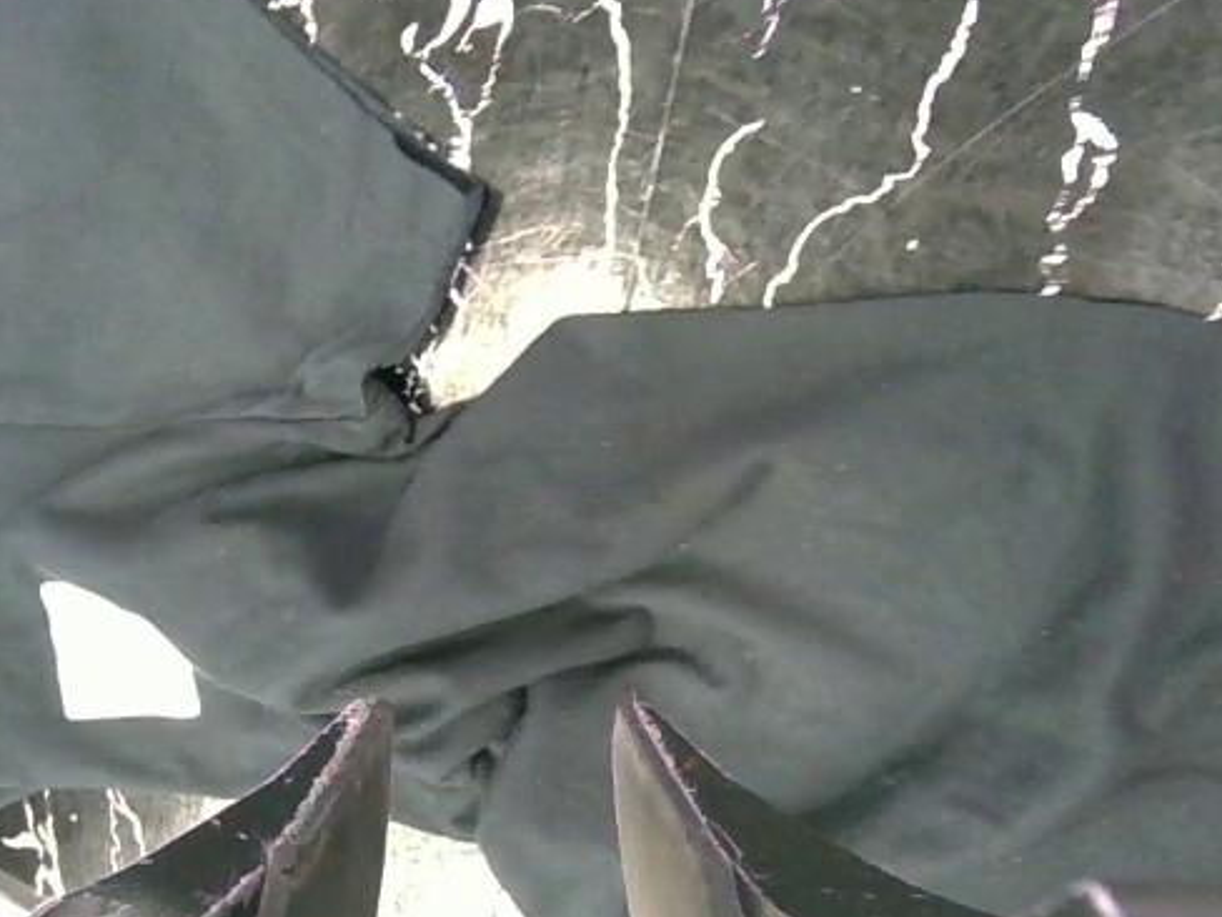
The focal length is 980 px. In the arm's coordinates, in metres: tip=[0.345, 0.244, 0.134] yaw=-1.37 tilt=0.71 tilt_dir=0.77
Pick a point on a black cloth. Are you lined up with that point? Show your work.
Black cloth: pixel (947, 559)
Spot straight below the gripper: (702, 548)
Offset right in the image ~ 0.059 m
Offset up in the image ~ 0.002 m
Image right, in the arm's axes = (cos(yaw), sin(yaw)) = (cos(-1.37), sin(-1.37)) = (0.199, -0.980)
Image up, in the arm's axes = (-sin(yaw), cos(yaw)) = (0.980, 0.199)
Move = offset right * image right + offset up * image up = 0.059 * (0.199, -0.980) + 0.002 * (0.980, 0.199) = (0.014, -0.057) m
New position = tip + move = (0.345, 0.244) + (0.014, -0.057) = (0.359, 0.187) m
Length of the move = sqrt(0.014**2 + (-0.057)**2) = 0.059 m
Lined up (within 0.02 m)? 0.059 >= 0.02, so no
